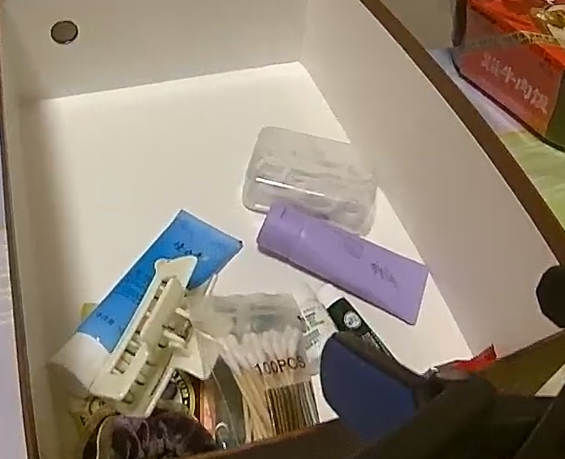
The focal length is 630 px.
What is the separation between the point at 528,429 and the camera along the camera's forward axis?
0.091 m

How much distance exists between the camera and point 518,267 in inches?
12.05

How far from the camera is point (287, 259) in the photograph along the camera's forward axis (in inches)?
14.96

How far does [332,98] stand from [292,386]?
0.259 metres

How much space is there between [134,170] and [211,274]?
102 millimetres

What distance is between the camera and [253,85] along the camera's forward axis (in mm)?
489

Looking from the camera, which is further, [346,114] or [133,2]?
[346,114]

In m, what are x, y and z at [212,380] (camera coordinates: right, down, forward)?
(-0.031, 0.070, 0.286)

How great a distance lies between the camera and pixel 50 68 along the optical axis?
428 millimetres

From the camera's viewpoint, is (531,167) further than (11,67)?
Yes

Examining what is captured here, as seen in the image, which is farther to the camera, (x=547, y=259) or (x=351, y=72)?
(x=351, y=72)

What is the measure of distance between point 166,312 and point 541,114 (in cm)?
34.8

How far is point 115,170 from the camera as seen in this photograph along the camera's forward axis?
415mm

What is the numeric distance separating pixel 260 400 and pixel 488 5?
347mm

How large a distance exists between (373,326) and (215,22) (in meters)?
0.249

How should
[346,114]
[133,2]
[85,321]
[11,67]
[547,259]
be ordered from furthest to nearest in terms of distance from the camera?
[346,114], [133,2], [11,67], [85,321], [547,259]

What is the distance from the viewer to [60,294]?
1.126ft

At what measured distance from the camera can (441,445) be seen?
3.24 inches

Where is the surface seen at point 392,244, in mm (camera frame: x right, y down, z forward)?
(72, 10, 406)

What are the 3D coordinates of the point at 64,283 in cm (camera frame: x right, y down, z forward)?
(-12.6, 3.2, 35.0)

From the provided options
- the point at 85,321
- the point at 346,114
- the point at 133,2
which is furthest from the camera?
the point at 346,114

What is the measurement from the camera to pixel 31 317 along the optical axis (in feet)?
0.800

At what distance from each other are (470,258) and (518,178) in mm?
63
